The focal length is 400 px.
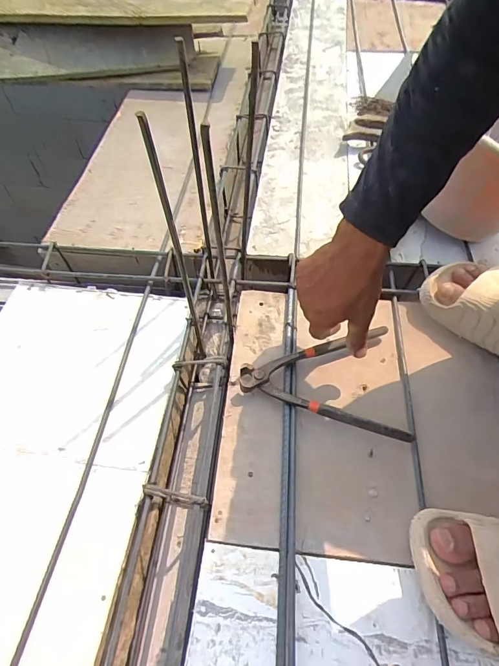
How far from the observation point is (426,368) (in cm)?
55.0

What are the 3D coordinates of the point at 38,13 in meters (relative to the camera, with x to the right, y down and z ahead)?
(-0.544, -0.822, 1.033)

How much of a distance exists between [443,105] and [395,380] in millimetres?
332

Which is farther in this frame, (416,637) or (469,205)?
(469,205)

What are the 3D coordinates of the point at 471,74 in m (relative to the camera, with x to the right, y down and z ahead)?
(0.168, -0.195, 0.304)

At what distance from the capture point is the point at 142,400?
545 millimetres

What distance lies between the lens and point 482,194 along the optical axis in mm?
566

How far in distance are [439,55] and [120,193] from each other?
649 mm

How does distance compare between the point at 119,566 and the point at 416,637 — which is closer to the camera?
the point at 416,637

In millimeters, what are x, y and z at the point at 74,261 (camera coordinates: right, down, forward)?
(-312, -128, 716)

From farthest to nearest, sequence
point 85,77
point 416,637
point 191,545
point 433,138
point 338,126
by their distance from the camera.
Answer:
point 85,77
point 338,126
point 191,545
point 416,637
point 433,138

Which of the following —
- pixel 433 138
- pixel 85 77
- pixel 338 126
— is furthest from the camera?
pixel 85 77

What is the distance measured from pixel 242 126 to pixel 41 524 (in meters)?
0.838

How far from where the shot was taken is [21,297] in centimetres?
65.8

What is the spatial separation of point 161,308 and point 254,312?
153 mm

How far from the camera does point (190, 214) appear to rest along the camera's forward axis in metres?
0.753

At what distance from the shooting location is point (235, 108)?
0.988 meters

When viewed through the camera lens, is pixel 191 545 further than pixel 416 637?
Yes

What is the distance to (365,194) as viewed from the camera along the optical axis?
1.257 feet

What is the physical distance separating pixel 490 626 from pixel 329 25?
1442 millimetres

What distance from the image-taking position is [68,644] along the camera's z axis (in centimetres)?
39.1

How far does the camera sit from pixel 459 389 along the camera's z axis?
0.527 meters

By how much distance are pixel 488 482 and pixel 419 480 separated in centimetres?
8.0
